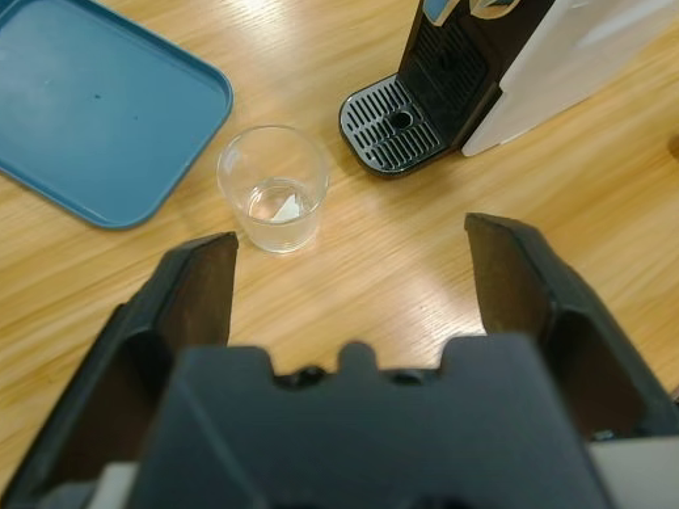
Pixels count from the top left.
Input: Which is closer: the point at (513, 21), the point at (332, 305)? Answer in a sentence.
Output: Checking the point at (513, 21) against the point at (332, 305), the one with less depth is the point at (513, 21).
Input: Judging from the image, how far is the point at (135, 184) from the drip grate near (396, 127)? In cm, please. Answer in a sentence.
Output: The drip grate near (396, 127) lies at a distance from the point at (135, 184) of about 22.6 cm.
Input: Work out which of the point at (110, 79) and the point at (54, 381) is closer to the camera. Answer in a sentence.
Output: The point at (110, 79) and the point at (54, 381) differ in depth, and the closer of them is the point at (54, 381).
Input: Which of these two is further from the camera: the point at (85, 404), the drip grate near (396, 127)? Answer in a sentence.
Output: Between the point at (85, 404) and the drip grate near (396, 127), the more distant from the lens is the drip grate near (396, 127).
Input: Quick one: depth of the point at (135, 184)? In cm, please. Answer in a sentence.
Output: In camera coordinates, the point at (135, 184) has a depth of 32.8 cm.
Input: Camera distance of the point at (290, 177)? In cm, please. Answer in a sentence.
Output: The distance between the lens and the point at (290, 177) is 34.3 cm.
